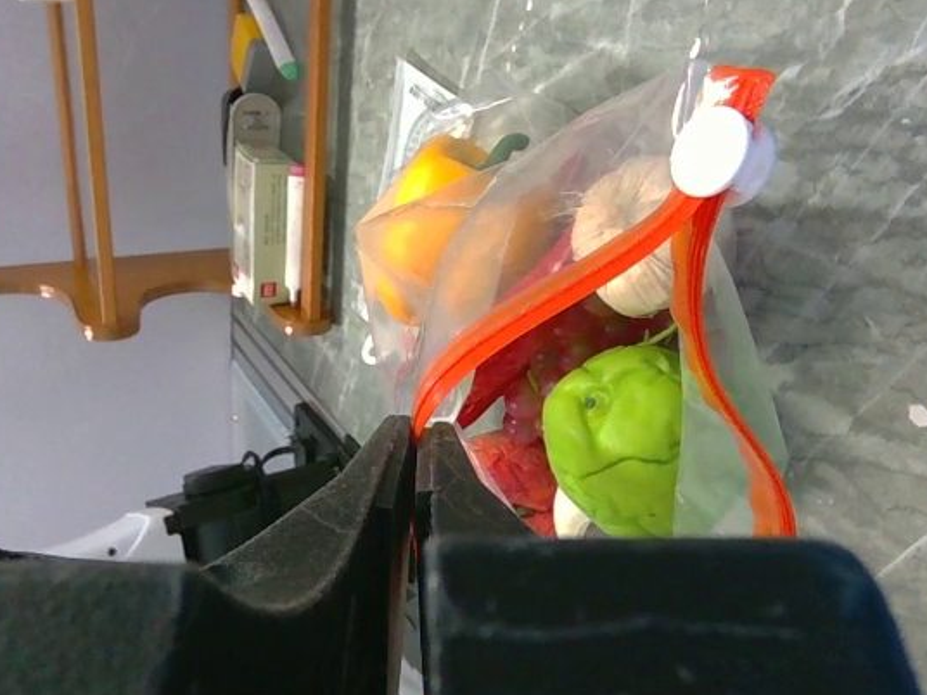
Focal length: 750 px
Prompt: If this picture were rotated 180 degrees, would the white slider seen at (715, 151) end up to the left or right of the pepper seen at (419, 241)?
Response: Left

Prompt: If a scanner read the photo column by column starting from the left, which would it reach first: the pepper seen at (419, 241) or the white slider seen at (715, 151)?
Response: The pepper

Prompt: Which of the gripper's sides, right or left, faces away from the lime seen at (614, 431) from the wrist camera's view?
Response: Left

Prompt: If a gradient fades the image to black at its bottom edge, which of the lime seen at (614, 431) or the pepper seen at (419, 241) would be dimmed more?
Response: The lime

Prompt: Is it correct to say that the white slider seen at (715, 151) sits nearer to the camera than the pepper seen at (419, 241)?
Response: Yes

